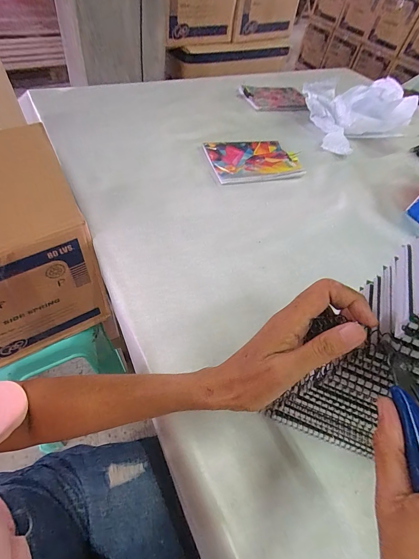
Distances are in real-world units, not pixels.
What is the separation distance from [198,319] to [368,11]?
198.7 cm

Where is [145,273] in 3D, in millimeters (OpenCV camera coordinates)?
(-105, -6, 464)

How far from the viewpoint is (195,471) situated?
0.311 m

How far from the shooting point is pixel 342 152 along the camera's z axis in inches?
29.52

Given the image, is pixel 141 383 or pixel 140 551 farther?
pixel 140 551

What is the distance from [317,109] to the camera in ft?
2.564

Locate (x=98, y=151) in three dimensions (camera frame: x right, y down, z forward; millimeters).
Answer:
(-247, -275, 641)

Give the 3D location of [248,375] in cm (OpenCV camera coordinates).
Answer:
(2.9, 7.6, 22.6)

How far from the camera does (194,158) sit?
0.690 metres

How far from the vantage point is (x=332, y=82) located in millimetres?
832

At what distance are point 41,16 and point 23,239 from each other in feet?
7.887

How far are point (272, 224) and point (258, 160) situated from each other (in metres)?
0.201

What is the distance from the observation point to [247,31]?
102.1 cm

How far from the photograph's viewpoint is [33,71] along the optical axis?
1.977 m

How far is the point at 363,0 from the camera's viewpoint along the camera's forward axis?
63.36 inches

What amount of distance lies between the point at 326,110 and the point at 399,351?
28.73 inches

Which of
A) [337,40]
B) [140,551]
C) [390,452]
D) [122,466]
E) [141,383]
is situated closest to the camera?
[390,452]

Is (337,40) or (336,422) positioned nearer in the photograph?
(336,422)

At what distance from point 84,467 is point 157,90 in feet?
3.017

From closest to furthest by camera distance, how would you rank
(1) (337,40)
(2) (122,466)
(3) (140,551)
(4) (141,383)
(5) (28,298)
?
(4) (141,383)
(3) (140,551)
(2) (122,466)
(5) (28,298)
(1) (337,40)

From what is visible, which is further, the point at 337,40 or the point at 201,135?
the point at 337,40

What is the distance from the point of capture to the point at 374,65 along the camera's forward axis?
1.718 m

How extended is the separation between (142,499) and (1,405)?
11.53 inches
